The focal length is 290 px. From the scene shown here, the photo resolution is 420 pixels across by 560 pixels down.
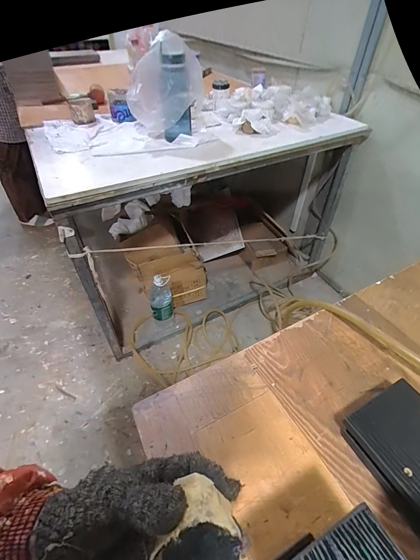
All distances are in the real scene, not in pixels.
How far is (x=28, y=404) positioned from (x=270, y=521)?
1234 millimetres

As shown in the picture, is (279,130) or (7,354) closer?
(279,130)

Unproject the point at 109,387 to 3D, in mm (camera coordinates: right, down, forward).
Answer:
(-429, 456, 1229)

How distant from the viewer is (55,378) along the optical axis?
1.245 meters

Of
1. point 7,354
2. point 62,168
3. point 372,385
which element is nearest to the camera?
point 372,385

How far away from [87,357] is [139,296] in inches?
14.86

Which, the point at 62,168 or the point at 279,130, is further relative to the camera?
the point at 279,130

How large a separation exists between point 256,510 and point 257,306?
1304 millimetres

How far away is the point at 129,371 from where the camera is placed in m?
1.292

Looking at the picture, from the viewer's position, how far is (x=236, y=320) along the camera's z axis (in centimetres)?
158.1

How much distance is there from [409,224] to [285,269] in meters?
0.691

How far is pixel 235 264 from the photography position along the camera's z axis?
1.767m

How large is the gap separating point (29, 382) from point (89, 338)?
0.952ft

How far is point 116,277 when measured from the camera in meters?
1.641

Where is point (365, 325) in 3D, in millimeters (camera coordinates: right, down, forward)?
(234, 69, 436)

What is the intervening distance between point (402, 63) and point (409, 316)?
46.41 inches

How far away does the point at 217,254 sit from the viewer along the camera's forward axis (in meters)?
1.747

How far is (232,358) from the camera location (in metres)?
0.432

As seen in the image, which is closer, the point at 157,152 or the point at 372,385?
the point at 372,385

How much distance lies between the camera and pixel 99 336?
1371mm

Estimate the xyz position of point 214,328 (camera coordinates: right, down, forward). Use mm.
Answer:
(23, 250, 1473)

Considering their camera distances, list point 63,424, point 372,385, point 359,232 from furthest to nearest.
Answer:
point 359,232 → point 63,424 → point 372,385

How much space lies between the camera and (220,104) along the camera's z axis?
1383 millimetres
